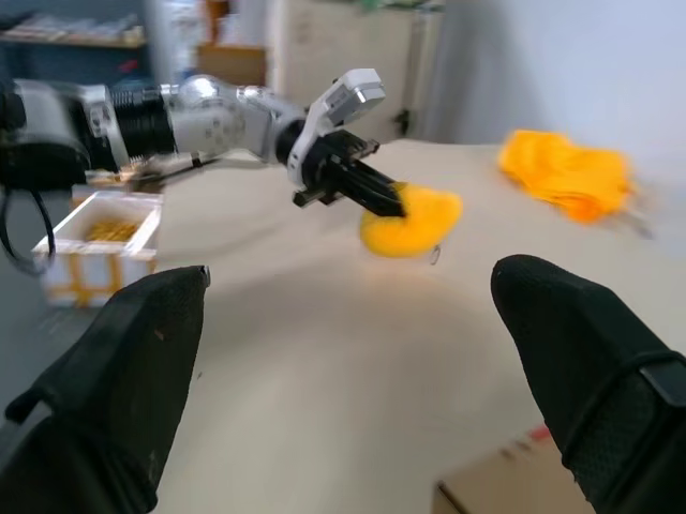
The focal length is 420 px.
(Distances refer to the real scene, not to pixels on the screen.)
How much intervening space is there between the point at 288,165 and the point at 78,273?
1280mm

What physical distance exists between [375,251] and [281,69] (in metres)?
0.867

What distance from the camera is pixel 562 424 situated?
73 mm

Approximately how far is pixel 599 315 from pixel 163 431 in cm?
7.5

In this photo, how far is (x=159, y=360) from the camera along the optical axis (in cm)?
7.1

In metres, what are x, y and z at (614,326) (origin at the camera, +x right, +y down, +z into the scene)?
(0.044, 0.011, 0.066)

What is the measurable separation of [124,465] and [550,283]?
0.078 meters

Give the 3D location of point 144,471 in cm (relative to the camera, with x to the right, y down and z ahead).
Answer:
(-3.0, 3.4, 6.5)

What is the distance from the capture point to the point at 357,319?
0.352 metres

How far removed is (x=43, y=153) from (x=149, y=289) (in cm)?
28.8

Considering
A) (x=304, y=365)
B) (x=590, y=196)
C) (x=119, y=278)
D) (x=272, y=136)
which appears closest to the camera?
(x=304, y=365)

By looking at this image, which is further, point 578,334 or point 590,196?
point 590,196

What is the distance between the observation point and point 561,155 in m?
0.700

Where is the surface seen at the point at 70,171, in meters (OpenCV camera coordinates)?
(-0.197, -0.062, 0.314)

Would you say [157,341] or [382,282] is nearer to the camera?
[157,341]

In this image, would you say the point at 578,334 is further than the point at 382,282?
No

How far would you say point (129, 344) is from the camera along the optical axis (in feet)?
0.209

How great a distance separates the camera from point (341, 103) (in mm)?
360

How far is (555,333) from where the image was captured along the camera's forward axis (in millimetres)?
75

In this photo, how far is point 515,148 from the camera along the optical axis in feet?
2.396

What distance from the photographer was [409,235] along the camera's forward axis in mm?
374

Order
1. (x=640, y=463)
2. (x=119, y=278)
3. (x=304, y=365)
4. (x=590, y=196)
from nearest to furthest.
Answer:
(x=640, y=463)
(x=304, y=365)
(x=590, y=196)
(x=119, y=278)

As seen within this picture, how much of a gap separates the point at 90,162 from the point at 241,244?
156 millimetres
